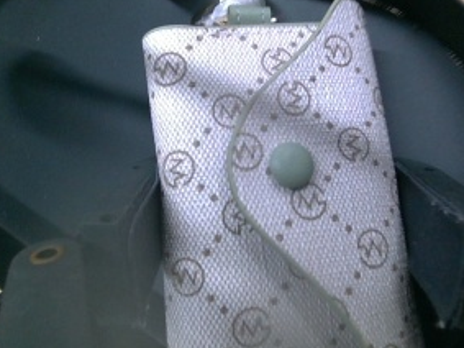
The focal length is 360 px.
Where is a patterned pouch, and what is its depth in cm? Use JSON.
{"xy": [277, 191], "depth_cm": 8.0}
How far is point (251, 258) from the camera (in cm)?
7.9
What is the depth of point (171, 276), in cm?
8.3
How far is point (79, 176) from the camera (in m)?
0.168
